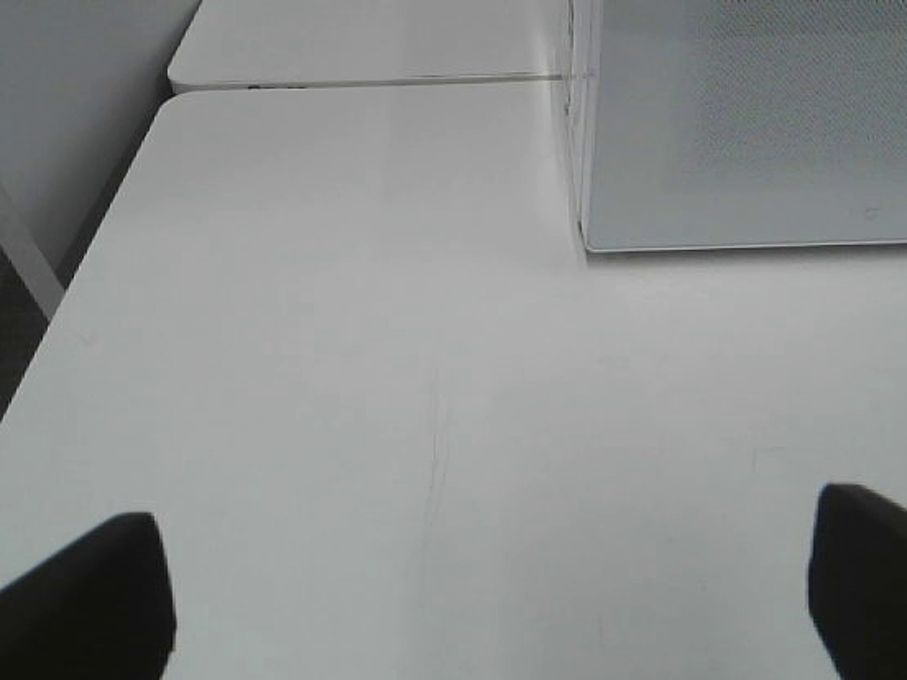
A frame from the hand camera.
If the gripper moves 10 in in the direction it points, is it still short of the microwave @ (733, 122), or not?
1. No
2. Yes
2
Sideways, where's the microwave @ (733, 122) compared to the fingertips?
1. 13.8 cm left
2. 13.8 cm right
2
